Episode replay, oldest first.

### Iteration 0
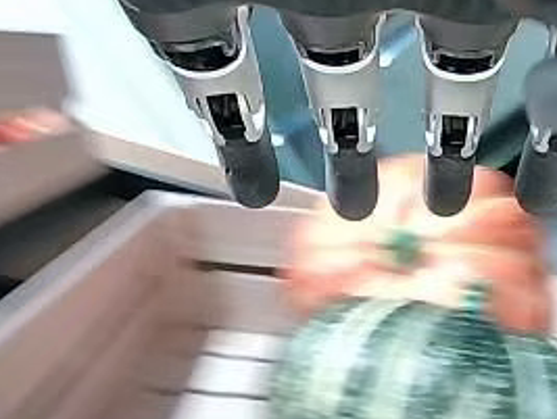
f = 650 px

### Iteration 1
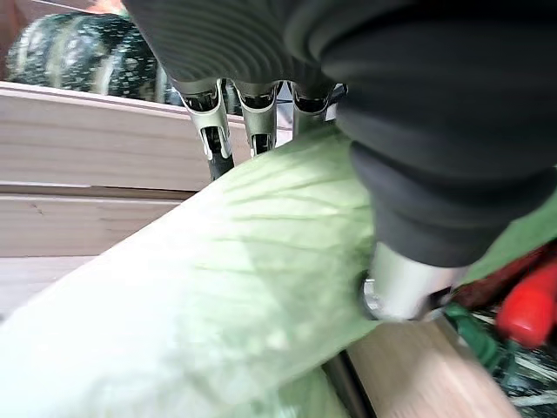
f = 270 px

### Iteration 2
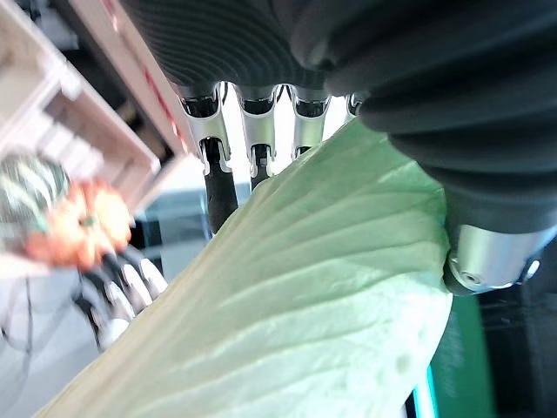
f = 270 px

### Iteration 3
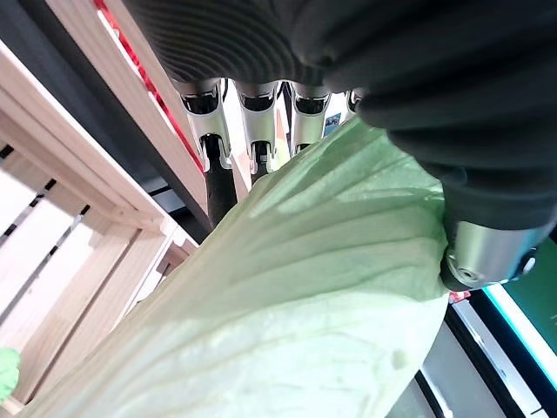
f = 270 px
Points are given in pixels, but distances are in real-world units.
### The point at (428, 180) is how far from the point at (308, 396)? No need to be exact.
0.09 metres

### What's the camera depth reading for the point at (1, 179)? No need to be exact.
0.40 metres

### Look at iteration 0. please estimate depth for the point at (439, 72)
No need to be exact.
0.15 metres

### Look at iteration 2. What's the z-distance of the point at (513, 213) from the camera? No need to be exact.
0.07 metres

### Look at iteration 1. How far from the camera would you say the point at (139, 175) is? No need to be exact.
0.25 metres

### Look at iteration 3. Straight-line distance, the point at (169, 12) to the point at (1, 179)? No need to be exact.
0.51 metres

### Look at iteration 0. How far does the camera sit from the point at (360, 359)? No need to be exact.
0.34 metres

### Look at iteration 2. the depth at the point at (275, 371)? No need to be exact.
0.08 metres

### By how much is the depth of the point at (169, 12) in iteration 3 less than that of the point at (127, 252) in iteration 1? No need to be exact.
0.03 metres

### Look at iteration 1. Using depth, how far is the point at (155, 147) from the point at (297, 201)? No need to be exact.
0.19 metres

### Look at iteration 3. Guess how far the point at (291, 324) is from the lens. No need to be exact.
0.09 metres

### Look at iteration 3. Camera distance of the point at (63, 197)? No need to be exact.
0.48 metres

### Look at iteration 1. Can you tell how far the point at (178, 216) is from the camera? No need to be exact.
0.10 metres

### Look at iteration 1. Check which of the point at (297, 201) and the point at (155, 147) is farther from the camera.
the point at (155, 147)

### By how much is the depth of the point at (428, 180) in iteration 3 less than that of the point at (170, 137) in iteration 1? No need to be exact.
0.13 metres

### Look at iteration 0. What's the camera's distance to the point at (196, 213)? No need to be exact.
0.71 metres

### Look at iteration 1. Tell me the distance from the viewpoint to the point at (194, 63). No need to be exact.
0.08 metres

